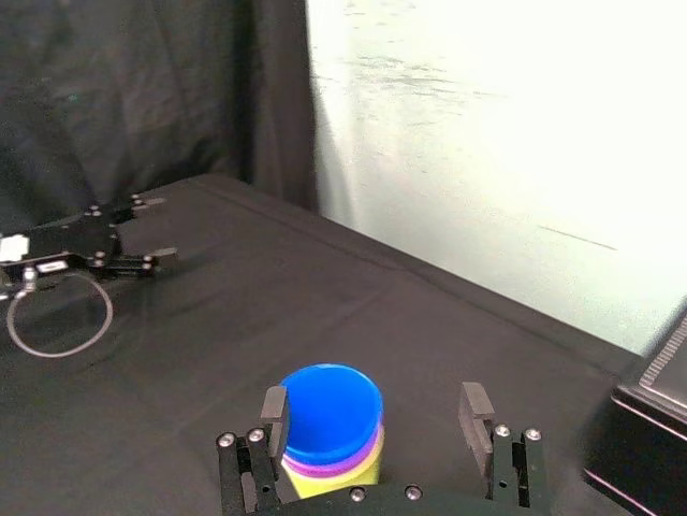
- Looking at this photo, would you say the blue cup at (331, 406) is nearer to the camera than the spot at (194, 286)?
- yep
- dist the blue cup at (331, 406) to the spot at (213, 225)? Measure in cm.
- 51.1 cm
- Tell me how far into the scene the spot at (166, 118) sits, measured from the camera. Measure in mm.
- 783 mm
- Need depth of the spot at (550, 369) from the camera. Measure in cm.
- 37.7 cm
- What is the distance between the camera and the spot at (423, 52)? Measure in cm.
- 72.3 cm
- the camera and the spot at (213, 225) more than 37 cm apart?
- yep
